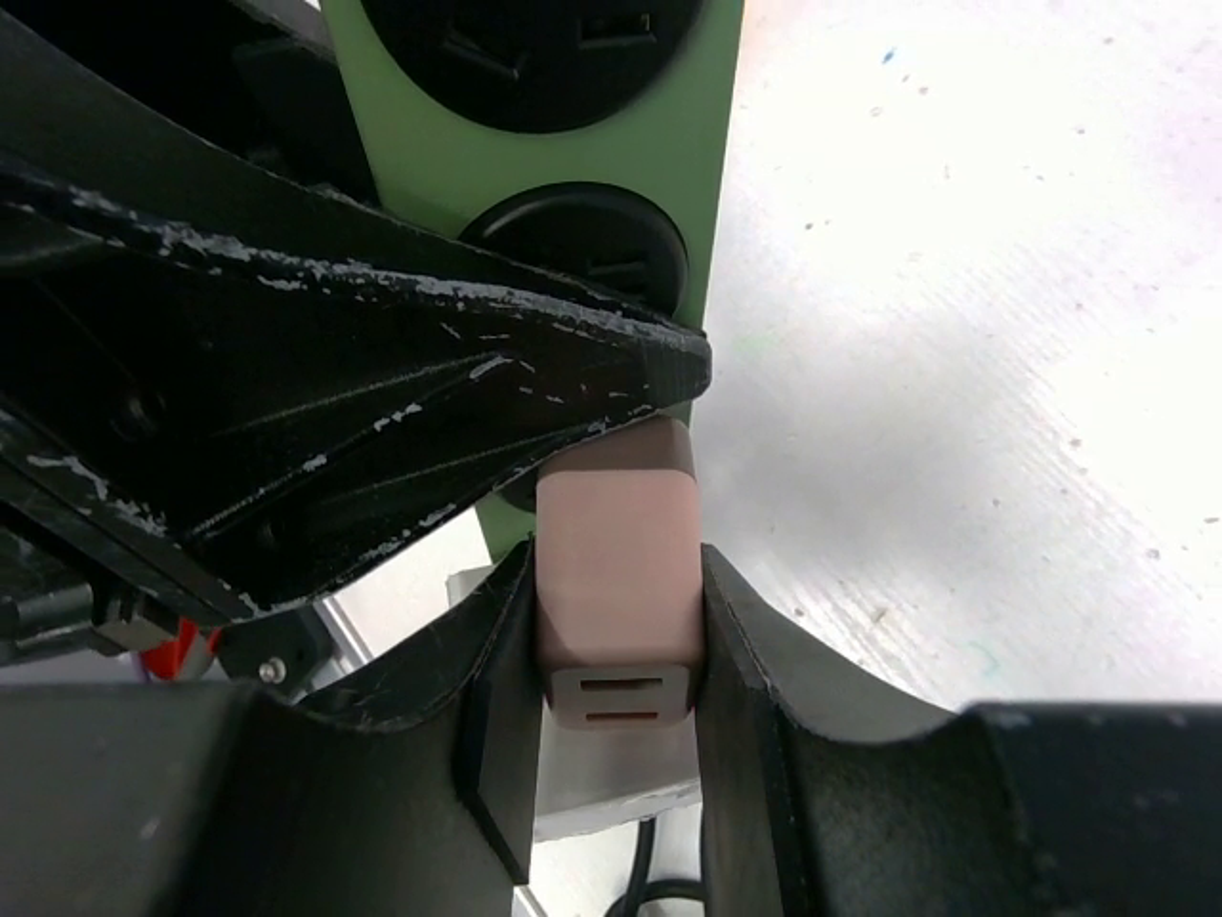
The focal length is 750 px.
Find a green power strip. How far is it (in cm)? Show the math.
Position in the image: (443, 167)
Opposite edges: (369, 163), (722, 163)
Apparent size = 722 - 369 = 353 px
True size ≈ 4.3 cm
Depth = focal length * true size / apparent size = 750 * 4.3 / 353 = 9.1 cm
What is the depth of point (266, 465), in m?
0.098
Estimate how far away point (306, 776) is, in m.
0.043
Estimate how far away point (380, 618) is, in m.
0.378
